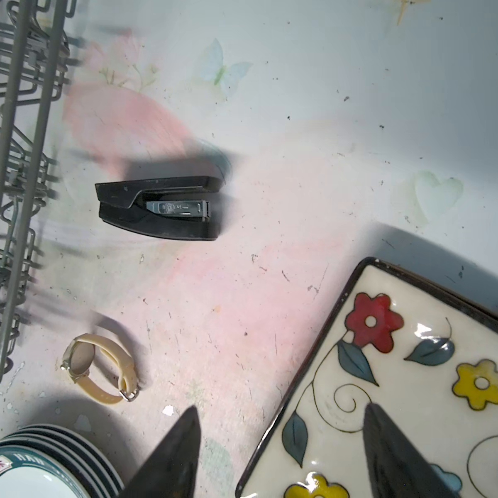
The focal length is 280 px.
Prompt: What planar nudge makes the fingers point straight at the round plate at (10, 471)?
Response: 0.252 m to the left, then 0.198 m down

Prompt: How much farther forward along the tool axis is the round plate at (10, 471) than the fingertips?
Response: 0.087 m

